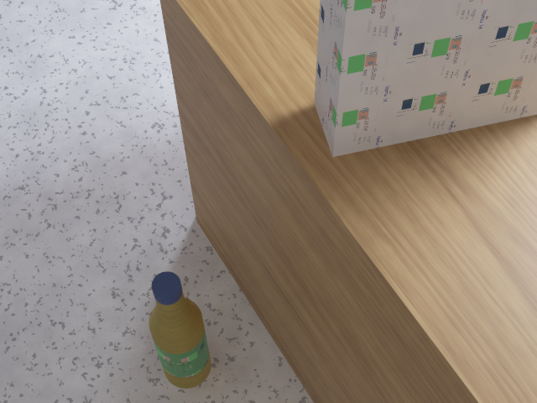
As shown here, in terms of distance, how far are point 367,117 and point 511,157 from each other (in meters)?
0.125

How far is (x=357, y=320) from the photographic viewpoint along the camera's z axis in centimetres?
71.2

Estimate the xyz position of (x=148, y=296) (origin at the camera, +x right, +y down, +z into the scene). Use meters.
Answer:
(-0.158, 0.125, 1.104)

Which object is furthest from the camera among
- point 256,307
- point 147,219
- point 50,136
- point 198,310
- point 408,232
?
point 50,136

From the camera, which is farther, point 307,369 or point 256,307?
point 256,307

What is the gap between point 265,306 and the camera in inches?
40.12

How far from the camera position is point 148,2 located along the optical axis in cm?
138.2

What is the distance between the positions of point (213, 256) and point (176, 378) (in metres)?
0.189

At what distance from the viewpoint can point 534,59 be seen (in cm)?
61.7

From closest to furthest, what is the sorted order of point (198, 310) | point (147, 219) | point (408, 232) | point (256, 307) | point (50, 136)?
point (408, 232)
point (198, 310)
point (256, 307)
point (147, 219)
point (50, 136)

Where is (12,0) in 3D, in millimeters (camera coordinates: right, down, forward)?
(-423, -332, 1388)

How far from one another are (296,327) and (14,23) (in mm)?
755

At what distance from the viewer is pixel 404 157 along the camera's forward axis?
0.663m

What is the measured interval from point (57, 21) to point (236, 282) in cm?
55.7

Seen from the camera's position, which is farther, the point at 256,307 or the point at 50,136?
the point at 50,136

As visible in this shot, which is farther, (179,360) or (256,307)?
(256,307)

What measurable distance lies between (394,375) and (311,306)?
5.99 inches

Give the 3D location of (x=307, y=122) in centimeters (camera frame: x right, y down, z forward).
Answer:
(3.2, -6.4, 68.2)

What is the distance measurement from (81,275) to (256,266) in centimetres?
28.5

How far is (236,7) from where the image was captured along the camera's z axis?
0.749 m

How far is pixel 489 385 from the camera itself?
565mm

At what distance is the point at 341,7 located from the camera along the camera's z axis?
0.537 meters

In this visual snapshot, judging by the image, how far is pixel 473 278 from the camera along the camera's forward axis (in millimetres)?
607
